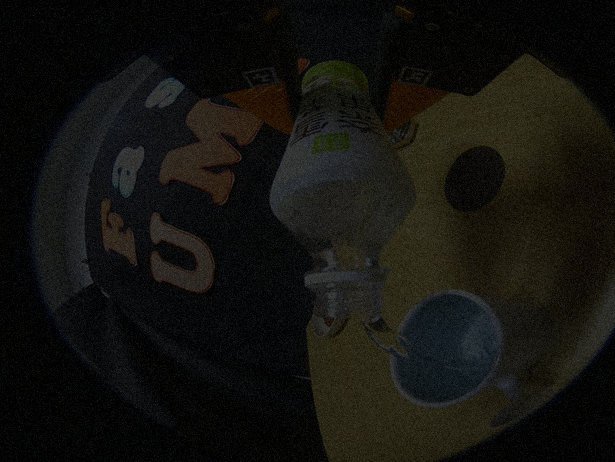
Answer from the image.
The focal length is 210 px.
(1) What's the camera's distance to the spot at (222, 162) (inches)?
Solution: 21.7 inches
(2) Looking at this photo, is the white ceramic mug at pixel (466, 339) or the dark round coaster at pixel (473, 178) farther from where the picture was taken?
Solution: The dark round coaster
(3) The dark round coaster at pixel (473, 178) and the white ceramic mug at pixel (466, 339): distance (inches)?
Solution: 8.0 inches
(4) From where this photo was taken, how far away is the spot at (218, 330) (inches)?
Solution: 28.2 inches
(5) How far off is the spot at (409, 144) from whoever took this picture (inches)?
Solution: 15.2 inches
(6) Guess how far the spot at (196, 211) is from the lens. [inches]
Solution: 23.6 inches
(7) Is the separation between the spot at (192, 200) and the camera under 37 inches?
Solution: Yep
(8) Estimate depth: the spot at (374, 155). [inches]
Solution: 2.6 inches
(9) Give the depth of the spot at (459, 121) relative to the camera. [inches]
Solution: 9.0 inches
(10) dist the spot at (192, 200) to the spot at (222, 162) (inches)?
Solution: 6.6 inches
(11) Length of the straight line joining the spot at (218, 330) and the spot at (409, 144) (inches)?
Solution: 37.9 inches
